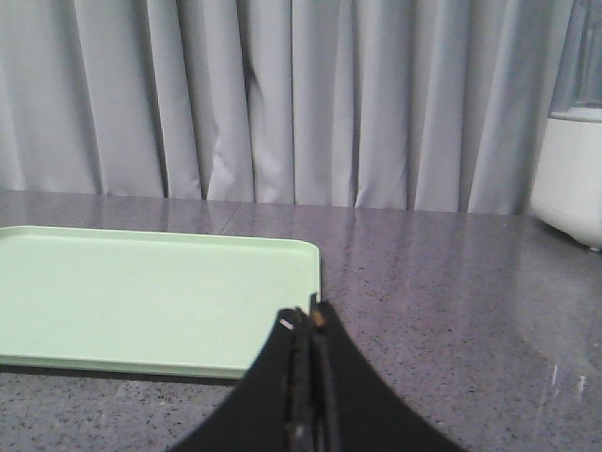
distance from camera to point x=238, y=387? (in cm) 7.8 centimetres.
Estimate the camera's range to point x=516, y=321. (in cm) 39.7 centimetres.
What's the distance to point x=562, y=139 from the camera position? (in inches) 23.8 inches.
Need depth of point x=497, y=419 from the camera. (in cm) 27.6 centimetres.
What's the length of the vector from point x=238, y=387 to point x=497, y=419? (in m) 0.252 metres.
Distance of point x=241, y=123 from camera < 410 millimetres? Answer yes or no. No.
